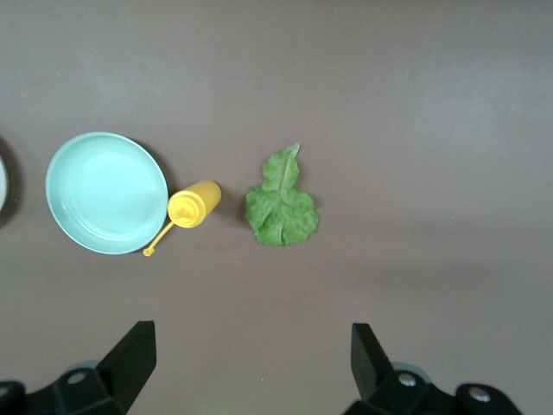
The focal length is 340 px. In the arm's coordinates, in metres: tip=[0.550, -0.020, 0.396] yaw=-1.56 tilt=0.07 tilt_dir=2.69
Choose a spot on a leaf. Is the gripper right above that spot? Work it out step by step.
Leaf: at (281, 213)
Where the gripper would land: (276, 204)
Error right in the picture ≈ 0.007 m
Error up in the picture ≈ -0.017 m
Picture right, in the arm's axes = (cos(yaw), sin(yaw)) = (cos(-1.56), sin(-1.56)) = (0.011, -1.000)
Picture up, in the arm's axes = (-sin(yaw), cos(yaw)) = (1.000, 0.011)
Move = error right × picture right + error up × picture up = 0.007 × (0.011, -1.000) + (-0.017) × (1.000, 0.011) = (-0.017, -0.007) m
New position = tip + move = (0.550, -0.020) + (-0.017, -0.007) = (0.533, -0.027) m
Length of the move = √((-0.017)² + (-0.007)²) = 0.018 m
Lined up (within 0.02 m)? 0.018 < 0.02, so yes
